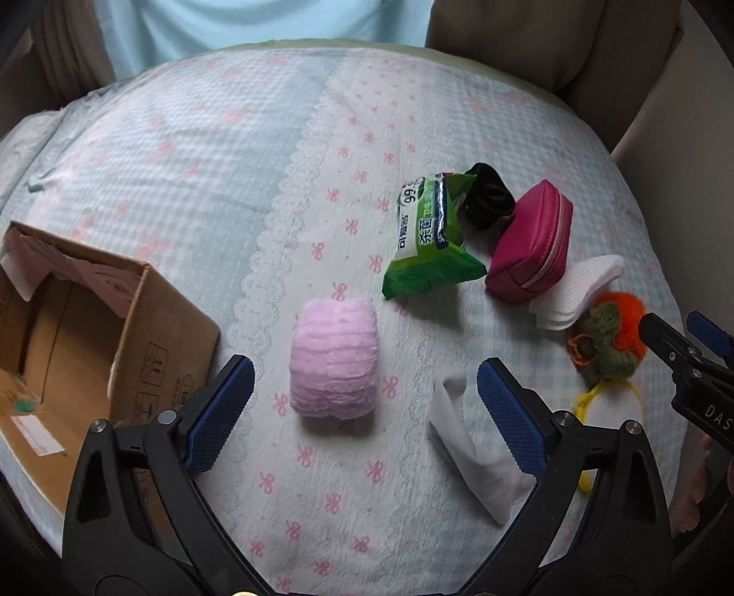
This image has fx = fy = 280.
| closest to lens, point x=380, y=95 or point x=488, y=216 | point x=488, y=216 |
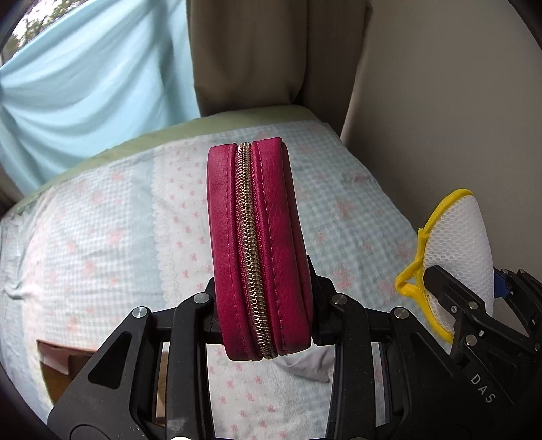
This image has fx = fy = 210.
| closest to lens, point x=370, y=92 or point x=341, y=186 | point x=341, y=186 |
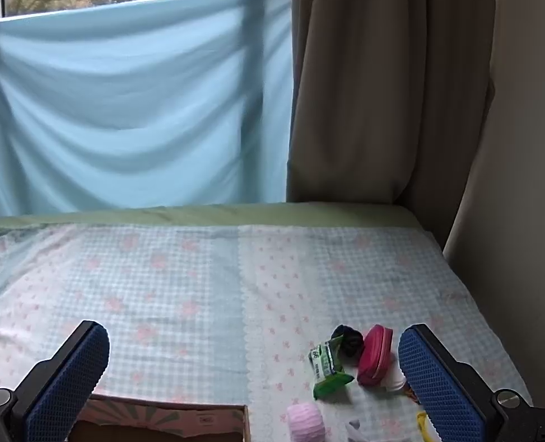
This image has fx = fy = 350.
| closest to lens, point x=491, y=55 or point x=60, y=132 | point x=491, y=55 |
